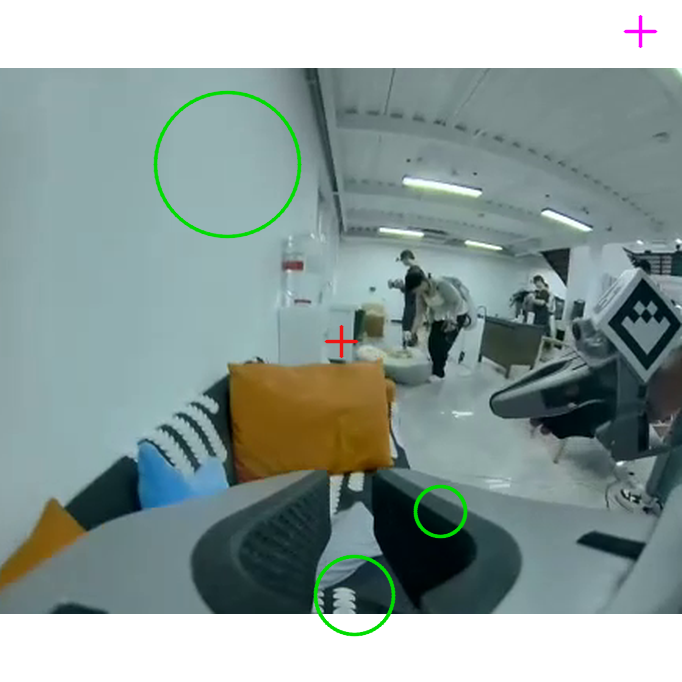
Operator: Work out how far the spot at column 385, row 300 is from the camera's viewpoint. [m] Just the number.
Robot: 5.16
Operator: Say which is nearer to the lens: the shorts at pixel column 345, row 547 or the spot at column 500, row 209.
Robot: shorts at pixel column 345, row 547
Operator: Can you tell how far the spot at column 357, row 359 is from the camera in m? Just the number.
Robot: 3.08
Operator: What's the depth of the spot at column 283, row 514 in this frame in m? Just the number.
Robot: 0.07
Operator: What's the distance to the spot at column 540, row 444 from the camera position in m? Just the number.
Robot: 1.45
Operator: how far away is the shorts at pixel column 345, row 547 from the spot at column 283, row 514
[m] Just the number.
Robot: 0.60
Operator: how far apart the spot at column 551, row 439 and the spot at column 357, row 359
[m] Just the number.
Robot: 2.30
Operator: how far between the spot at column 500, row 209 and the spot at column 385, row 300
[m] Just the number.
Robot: 3.19
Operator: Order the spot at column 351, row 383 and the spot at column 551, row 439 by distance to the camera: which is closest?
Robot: spot at column 351, row 383
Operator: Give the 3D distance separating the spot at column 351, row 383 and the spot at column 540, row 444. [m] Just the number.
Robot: 1.83
